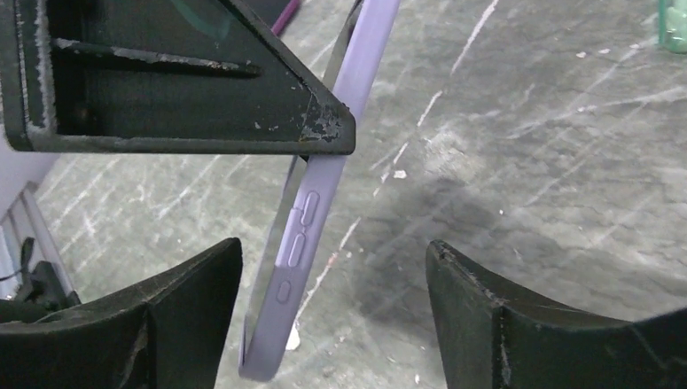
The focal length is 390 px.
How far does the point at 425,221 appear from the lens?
22.4cm

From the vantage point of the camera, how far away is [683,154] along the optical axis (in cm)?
17.1

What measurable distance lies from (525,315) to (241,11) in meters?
0.102

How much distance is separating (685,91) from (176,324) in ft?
0.775

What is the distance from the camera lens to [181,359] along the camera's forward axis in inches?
3.79

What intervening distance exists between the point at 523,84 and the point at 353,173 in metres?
0.119

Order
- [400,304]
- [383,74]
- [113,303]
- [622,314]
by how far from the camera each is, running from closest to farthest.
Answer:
[113,303] < [622,314] < [400,304] < [383,74]

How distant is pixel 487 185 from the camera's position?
213mm

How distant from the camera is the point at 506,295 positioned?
0.087m

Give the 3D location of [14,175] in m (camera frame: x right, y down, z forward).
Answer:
(-0.475, -0.027, 0.557)

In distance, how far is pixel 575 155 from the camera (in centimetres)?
19.5

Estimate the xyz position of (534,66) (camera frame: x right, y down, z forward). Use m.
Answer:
(0.113, -0.076, 0.226)

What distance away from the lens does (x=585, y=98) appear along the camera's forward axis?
20.3cm

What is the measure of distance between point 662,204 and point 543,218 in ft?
0.159

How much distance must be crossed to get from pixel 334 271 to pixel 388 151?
0.087 metres

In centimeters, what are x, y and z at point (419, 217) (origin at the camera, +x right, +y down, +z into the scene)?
(4.5, 1.4, 22.7)

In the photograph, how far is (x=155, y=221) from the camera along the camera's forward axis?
1.204ft

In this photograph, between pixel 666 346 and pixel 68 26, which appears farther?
pixel 68 26

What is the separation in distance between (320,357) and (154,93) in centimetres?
17.8

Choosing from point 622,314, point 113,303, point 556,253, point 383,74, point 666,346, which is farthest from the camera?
point 383,74

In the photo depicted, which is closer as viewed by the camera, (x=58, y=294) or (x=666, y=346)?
(x=666, y=346)

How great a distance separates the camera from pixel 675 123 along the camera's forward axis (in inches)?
6.98

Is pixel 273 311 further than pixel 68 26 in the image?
Yes
